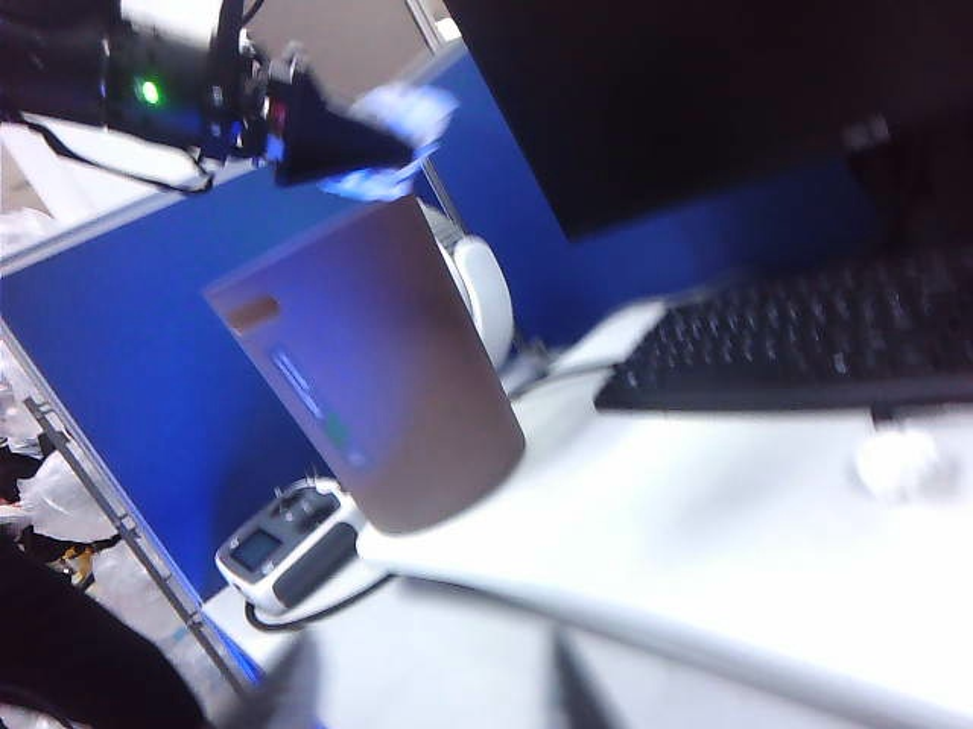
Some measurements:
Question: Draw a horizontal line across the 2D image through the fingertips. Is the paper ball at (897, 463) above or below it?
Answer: above

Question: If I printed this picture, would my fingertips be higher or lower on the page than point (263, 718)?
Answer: higher

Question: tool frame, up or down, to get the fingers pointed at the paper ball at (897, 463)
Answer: down

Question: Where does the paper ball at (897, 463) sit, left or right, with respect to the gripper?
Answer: right

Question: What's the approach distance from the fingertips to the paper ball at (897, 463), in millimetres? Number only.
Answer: 214

